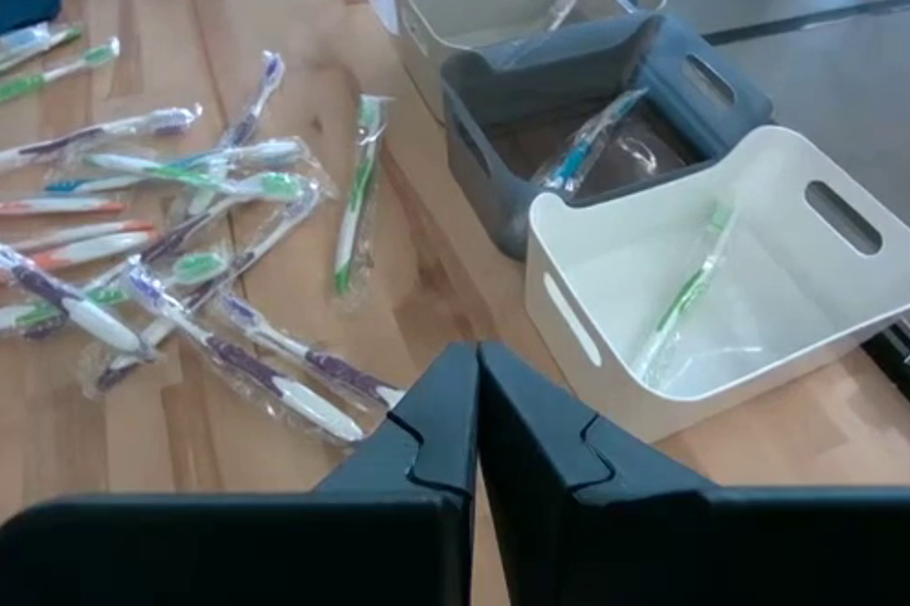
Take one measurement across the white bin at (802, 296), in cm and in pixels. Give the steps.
True span ~ 20.5 cm
Edge pixels: (546, 342), (870, 195)
Span in pixels = sqrt((870 - 546)**2 + (342 - 195)**2) = 356 px
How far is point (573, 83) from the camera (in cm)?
47.4
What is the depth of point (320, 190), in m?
0.44
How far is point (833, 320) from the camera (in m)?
0.37
